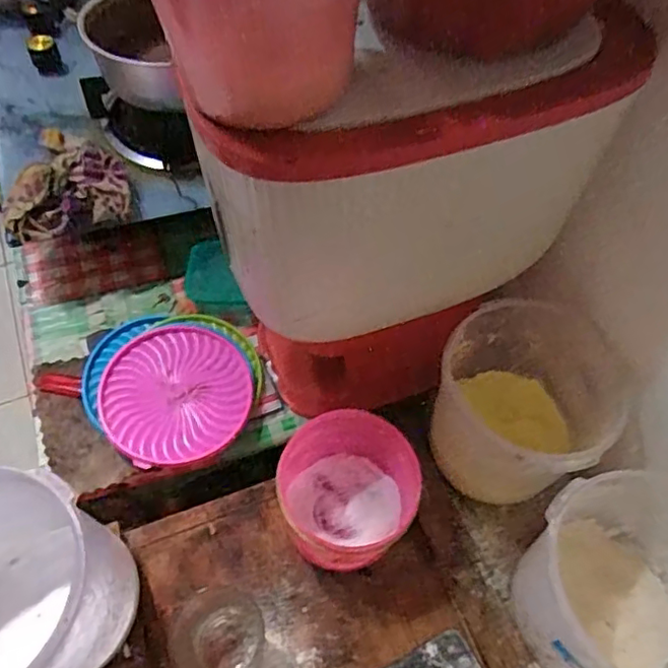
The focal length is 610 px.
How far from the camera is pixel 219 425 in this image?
650 mm

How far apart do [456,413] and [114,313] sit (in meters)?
0.441

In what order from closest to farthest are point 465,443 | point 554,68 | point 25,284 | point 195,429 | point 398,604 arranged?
point 554,68 → point 465,443 → point 398,604 → point 195,429 → point 25,284

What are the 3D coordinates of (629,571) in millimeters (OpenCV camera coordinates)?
(278, 222, 573)

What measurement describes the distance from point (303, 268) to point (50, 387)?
34.1cm

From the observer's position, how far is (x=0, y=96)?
2.650 ft

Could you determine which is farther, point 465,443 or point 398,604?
point 398,604

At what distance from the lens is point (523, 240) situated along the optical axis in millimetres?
549

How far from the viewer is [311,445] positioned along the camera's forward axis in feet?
1.927

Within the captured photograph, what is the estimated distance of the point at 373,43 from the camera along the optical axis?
1.312ft

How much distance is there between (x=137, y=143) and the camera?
824 millimetres

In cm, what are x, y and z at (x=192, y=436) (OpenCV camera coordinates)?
(-15.0, 10.8, 64.5)

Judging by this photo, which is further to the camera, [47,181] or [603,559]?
[47,181]

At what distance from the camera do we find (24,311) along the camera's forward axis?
73.2 cm

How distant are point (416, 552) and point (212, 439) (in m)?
0.237

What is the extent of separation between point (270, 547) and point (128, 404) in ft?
0.696

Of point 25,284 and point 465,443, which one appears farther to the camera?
point 25,284

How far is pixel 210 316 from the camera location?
2.381 feet

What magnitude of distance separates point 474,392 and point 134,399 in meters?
0.364

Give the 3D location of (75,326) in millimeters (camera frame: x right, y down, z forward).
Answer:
(-308, -9, 728)

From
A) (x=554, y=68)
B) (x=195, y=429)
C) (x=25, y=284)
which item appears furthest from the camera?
(x=25, y=284)

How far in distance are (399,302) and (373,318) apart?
0.029 meters

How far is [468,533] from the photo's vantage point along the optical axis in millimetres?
593
